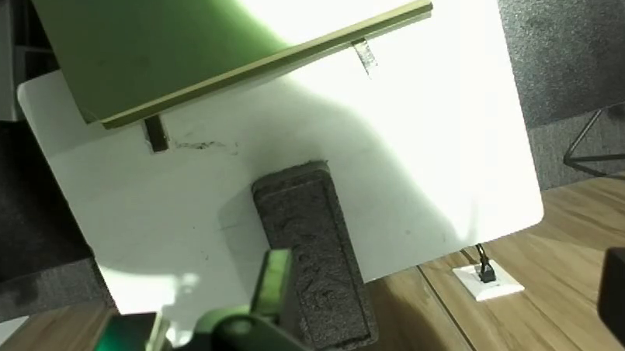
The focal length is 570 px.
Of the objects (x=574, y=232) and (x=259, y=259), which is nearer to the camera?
(x=259, y=259)

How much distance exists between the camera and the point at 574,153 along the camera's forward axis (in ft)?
4.773

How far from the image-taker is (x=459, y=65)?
36.3 cm

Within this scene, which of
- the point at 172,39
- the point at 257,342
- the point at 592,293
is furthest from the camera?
the point at 592,293

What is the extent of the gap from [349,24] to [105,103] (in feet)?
0.463

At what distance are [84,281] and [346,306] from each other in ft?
3.987

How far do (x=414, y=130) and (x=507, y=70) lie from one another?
70 mm

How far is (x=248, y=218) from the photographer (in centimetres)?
38.2

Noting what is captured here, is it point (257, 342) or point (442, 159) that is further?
point (442, 159)

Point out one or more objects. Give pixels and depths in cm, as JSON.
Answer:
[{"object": "small white desk", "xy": [140, 202], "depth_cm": 37.8}]

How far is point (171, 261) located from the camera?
0.387 meters

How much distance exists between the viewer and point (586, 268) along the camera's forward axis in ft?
3.175

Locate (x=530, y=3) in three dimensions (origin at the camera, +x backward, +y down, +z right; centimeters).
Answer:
(-42.5, -12.9, 16.3)

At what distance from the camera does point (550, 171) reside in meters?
1.451

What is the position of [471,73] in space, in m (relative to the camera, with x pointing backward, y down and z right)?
(-0.364, -0.066, 0.102)

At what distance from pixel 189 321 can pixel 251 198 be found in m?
0.099

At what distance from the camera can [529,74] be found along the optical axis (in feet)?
1.427

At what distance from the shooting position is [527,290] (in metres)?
0.940
